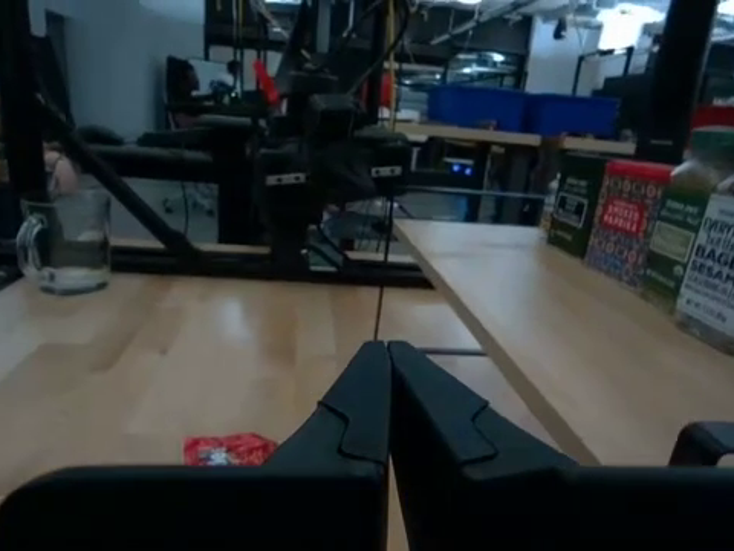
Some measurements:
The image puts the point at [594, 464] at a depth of 16.4 cm.
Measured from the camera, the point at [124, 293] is 63.5 cm away.
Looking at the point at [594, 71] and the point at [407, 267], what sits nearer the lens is the point at [407, 267].
